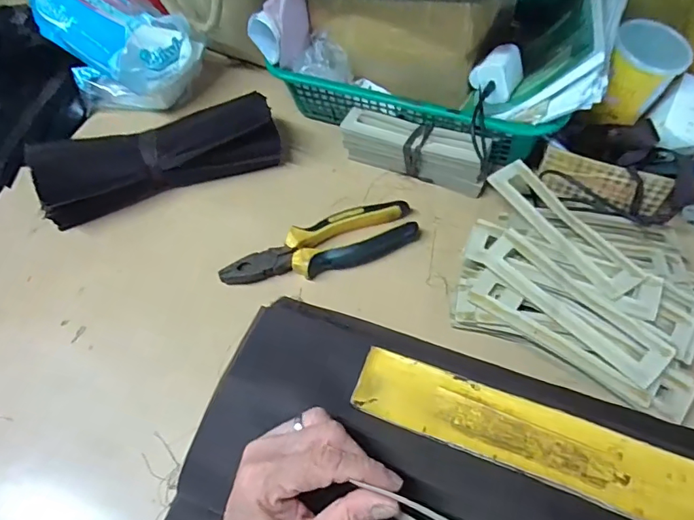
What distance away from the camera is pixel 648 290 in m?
0.40

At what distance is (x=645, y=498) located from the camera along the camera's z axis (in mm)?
297

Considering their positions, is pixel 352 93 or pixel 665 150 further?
pixel 352 93

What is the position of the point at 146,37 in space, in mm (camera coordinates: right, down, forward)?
(-236, -263, 566)

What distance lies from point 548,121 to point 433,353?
0.25 m

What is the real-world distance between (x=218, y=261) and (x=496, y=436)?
32.6 cm

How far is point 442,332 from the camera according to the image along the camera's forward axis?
16.91 inches

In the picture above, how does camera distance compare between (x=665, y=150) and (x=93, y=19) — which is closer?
(x=665, y=150)

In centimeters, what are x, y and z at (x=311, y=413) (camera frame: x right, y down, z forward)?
(-2.3, 9.8, 30.8)

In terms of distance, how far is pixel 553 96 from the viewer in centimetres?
45.8

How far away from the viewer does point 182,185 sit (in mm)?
561

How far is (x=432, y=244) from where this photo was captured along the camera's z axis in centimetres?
49.8

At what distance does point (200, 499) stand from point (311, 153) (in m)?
0.40

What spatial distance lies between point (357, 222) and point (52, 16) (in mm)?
479

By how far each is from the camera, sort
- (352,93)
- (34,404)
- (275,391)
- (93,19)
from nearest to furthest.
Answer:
(275,391) < (34,404) < (352,93) < (93,19)

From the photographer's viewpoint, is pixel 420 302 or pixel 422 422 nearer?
pixel 422 422

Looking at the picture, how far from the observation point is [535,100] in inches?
18.47

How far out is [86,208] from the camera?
0.54m

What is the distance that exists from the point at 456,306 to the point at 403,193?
6.49 inches

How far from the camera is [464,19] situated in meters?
0.50

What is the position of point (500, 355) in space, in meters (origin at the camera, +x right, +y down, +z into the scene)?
(0.133, 0.083, 0.418)

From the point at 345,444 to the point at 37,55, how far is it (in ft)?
2.26

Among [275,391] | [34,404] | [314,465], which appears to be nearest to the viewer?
[314,465]
